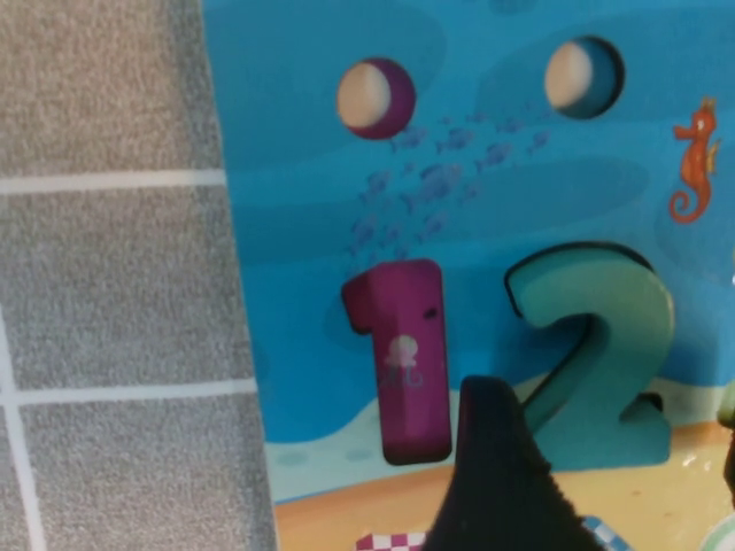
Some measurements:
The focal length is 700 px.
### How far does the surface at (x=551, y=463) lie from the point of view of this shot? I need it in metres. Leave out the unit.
0.129

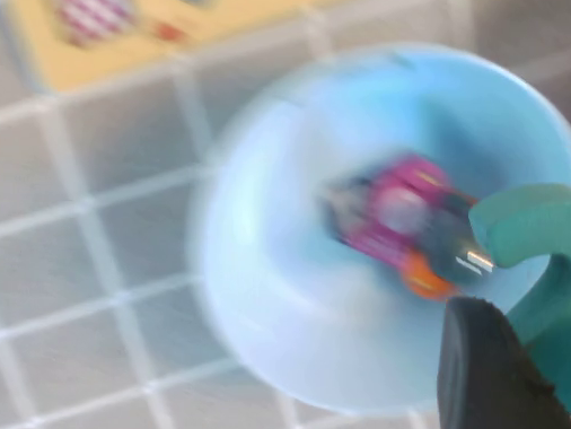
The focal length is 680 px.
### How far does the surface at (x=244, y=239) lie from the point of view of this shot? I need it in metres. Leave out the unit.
0.248

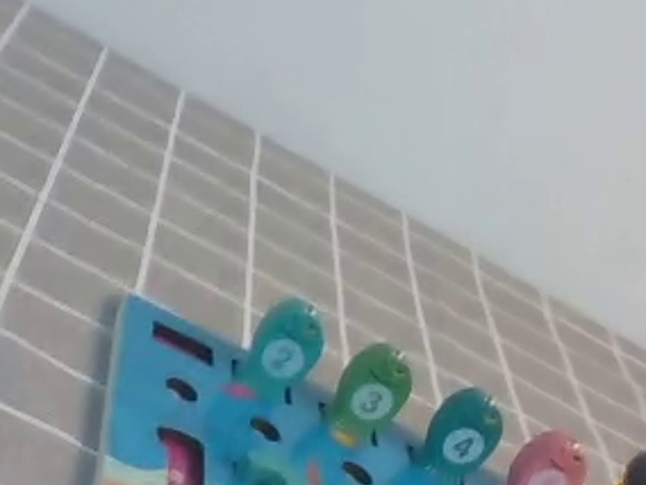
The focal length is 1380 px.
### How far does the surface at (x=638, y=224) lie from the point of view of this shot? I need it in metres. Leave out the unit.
0.843

